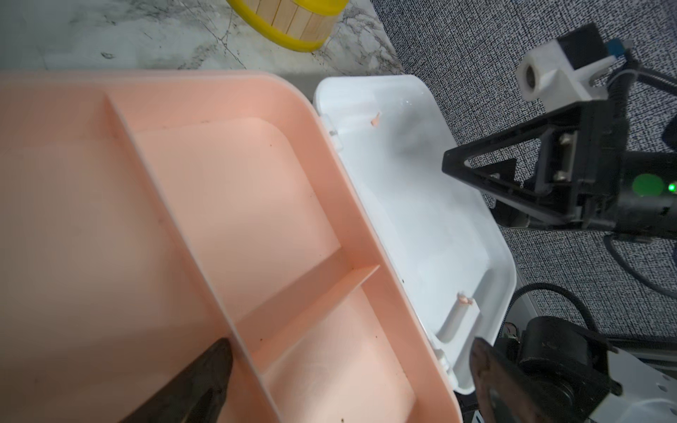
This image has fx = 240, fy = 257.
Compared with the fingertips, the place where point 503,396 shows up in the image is lower.
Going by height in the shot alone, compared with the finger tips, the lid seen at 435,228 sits higher.
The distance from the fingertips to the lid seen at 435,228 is 15 cm.
